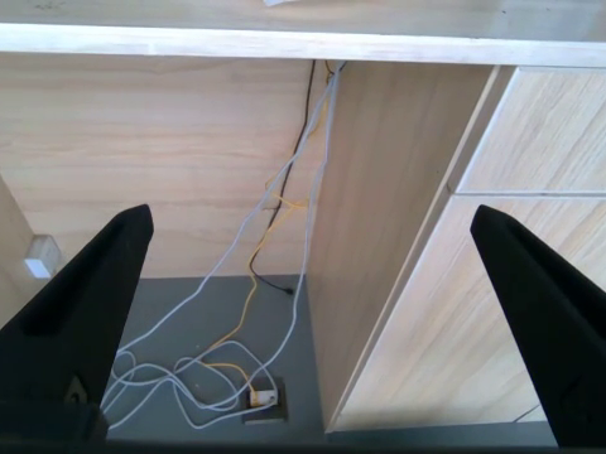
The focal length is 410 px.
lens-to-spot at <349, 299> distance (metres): 0.79
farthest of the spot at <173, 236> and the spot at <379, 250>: spot at <173, 236>
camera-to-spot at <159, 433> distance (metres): 1.03
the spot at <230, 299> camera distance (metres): 1.26
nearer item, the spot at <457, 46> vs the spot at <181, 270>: spot at <457, 46>
